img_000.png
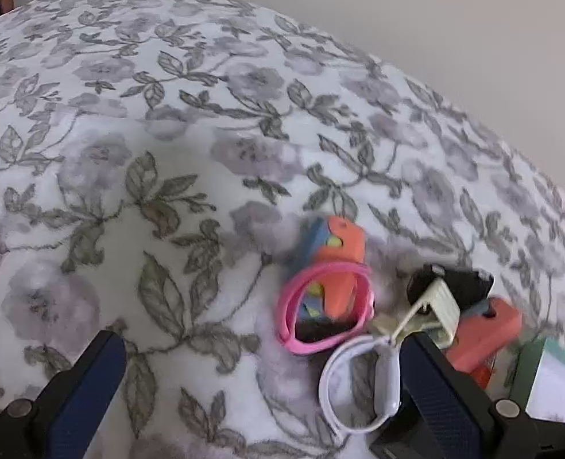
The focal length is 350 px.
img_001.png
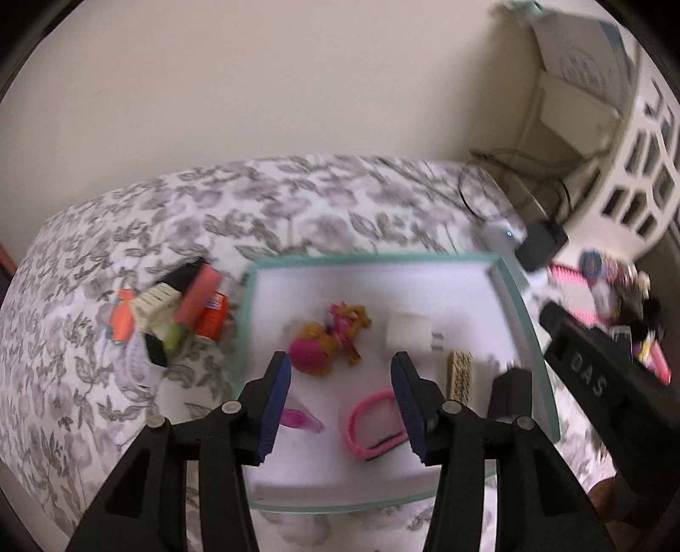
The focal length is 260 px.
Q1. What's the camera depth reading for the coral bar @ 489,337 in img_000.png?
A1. ~196 millimetres

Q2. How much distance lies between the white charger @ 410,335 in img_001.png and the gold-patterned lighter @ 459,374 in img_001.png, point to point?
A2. ~61 millimetres

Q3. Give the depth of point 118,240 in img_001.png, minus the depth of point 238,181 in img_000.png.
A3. 57 millimetres

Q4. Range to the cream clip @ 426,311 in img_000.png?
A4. ~188 millimetres

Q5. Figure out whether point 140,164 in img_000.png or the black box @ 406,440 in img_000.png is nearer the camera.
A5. the black box @ 406,440 in img_000.png

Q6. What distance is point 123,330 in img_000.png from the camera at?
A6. ~189 millimetres

